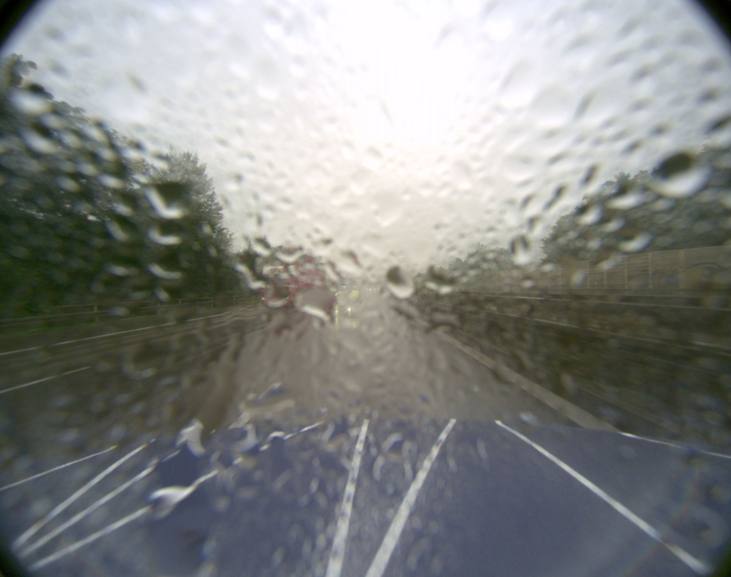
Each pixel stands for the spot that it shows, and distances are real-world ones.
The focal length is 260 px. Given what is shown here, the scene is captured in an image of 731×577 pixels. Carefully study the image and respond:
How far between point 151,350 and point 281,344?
369cm

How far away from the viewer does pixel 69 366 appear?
604 centimetres

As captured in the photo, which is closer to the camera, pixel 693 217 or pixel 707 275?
pixel 707 275

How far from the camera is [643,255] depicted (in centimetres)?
2408

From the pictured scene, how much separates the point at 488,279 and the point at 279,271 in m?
54.4

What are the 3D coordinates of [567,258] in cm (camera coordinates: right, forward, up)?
(3833, 4921, 638)

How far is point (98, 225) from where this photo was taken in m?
18.9

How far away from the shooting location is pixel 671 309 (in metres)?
4.76

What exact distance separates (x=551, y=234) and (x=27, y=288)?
63.8 meters

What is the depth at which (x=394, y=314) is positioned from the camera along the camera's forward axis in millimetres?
15393

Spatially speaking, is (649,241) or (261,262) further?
(261,262)

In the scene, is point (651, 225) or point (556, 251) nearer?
point (651, 225)

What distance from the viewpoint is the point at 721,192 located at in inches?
868

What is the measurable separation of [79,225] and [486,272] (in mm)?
70202

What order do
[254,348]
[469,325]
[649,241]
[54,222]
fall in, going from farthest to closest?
1. [649,241]
2. [54,222]
3. [469,325]
4. [254,348]

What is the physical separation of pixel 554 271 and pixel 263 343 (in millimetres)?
36935

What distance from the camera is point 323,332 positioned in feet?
32.4

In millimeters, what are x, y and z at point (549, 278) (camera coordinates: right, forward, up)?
(23952, 33605, 1721)

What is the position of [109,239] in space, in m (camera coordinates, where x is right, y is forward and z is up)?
(-16.40, 16.32, 3.28)

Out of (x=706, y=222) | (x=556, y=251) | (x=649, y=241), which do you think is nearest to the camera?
(x=706, y=222)

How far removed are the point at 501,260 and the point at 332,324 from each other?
68.0m

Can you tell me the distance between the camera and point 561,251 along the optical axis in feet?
154

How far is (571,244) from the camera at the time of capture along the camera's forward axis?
154 ft
